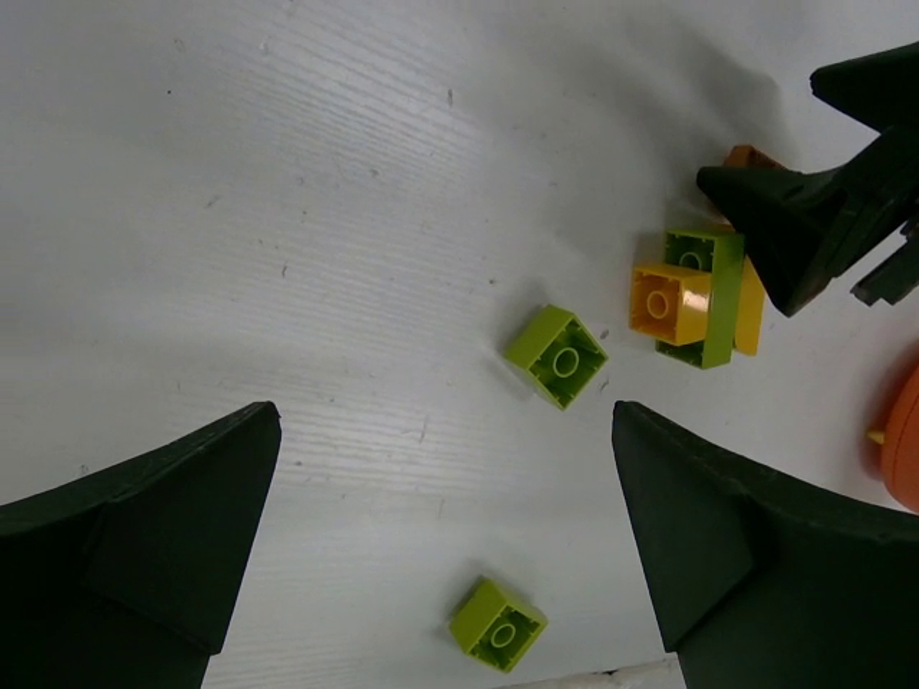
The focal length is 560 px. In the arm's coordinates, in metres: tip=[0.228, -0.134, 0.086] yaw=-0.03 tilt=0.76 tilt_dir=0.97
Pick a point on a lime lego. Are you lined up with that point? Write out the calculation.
Lime lego: at (556, 355)
Going straight down, the gripper lands at: (356, 346)
Error right in the image ≈ 0.078 m
Error up in the image ≈ -0.010 m
Image right, in the arm's axes = (cos(yaw), sin(yaw)) = (cos(-0.03), sin(-0.03)) = (1.000, -0.030)
Image up, in the arm's axes = (-sin(yaw), cos(yaw)) = (0.030, 1.000)
Move = error right × image right + error up × image up = 0.078 × (1.000, -0.030) + (-0.010) × (0.030, 1.000) = (0.078, -0.012) m
New position = tip + move = (0.228, -0.134) + (0.078, -0.012) = (0.306, -0.146) m
Length of the move = √(0.078² + (-0.012)²) = 0.079 m
Lined up (within 0.02 m)? 0.079 ≥ 0.02, so no
